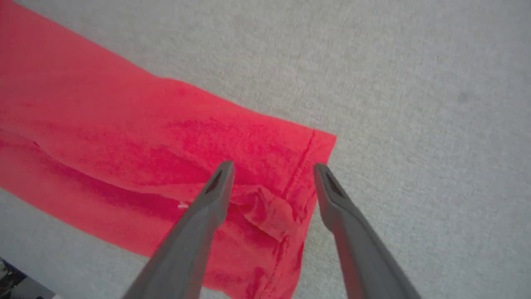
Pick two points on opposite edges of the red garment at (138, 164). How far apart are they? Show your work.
True size ≈ 13.3 cm
Endpoints: (107, 241), (174, 80)
Size in the image = √((174 − 107)² + (241 − 80)²) = 174 px
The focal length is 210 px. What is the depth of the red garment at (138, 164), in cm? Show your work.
Depth = focal length × true size / size in the image = 210 × 13.3 / 174 = 16.1 cm
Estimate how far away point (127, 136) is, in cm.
15.3
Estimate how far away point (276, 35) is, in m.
0.177
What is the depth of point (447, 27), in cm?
18.7
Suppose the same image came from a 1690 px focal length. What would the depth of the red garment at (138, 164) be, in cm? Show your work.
Depth = focal length × true size / size in the image = 1690 × 13.3 / 174 = 129.2 cm
